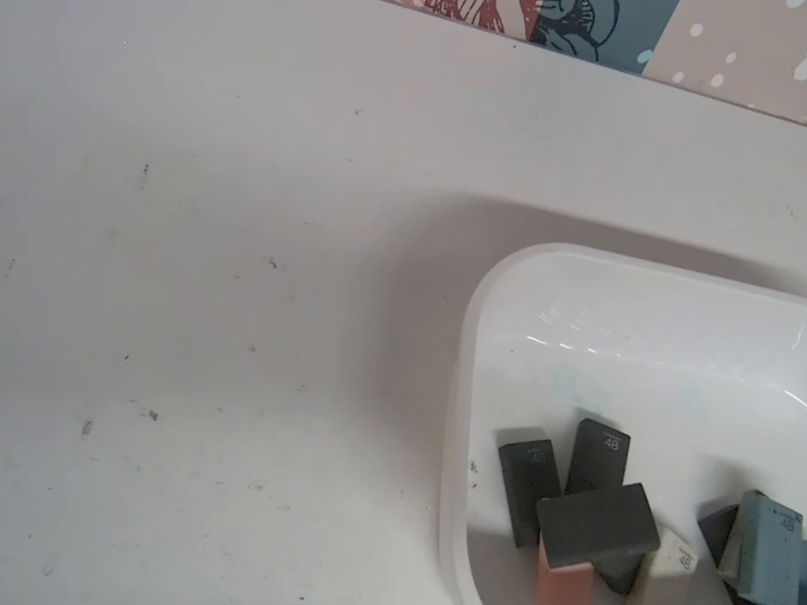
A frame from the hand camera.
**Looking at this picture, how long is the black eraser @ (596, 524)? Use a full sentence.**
The longest visible dimension of the black eraser @ (596, 524) is 45 mm.

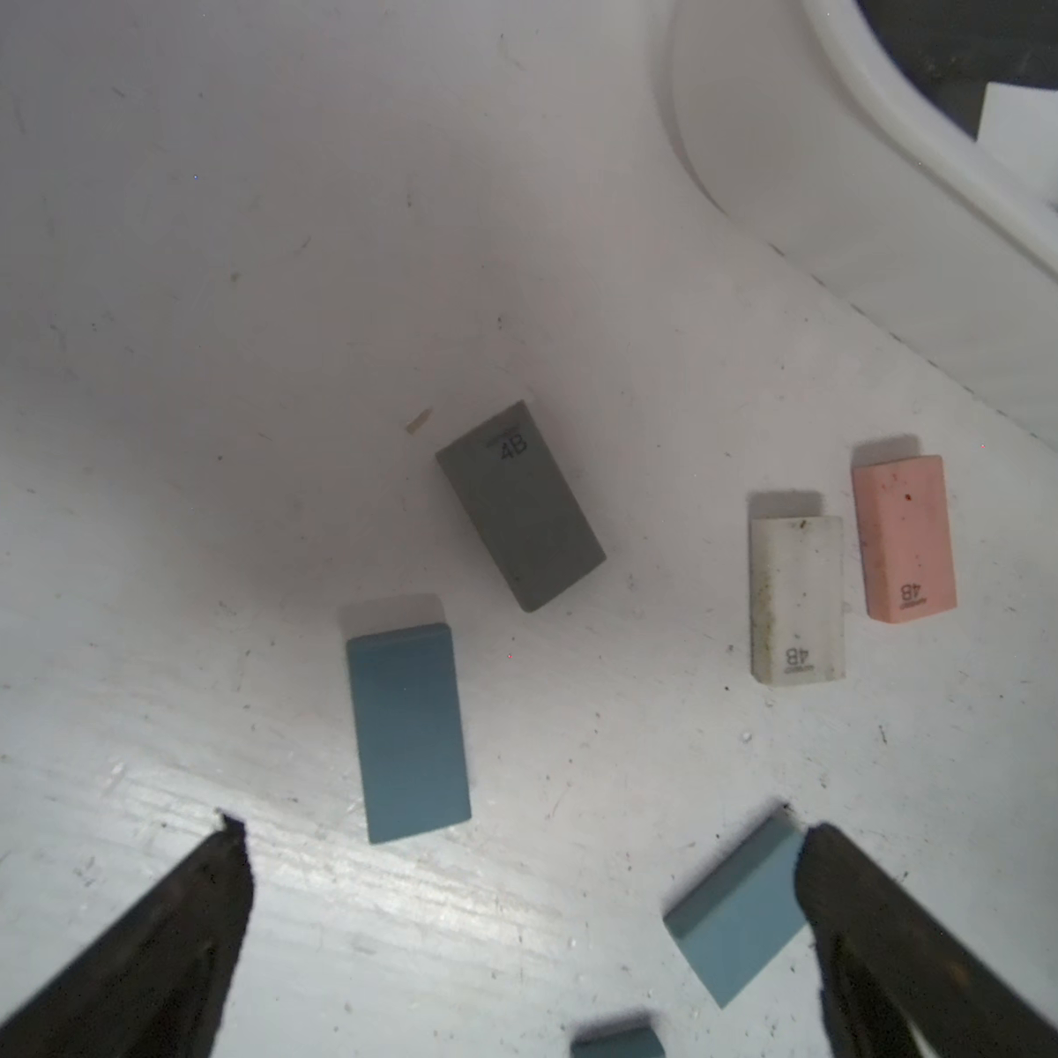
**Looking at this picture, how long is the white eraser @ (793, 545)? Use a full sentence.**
The longest visible dimension of the white eraser @ (793, 545) is 43 mm.

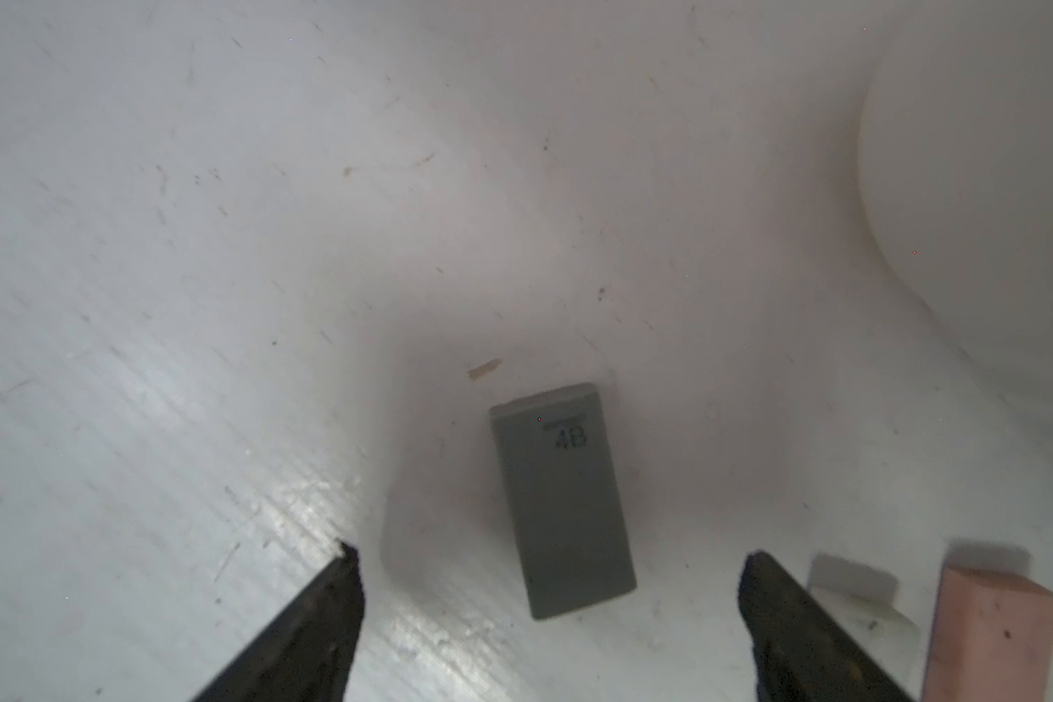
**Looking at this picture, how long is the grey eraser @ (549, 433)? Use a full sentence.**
The longest visible dimension of the grey eraser @ (549, 433) is 46 mm.

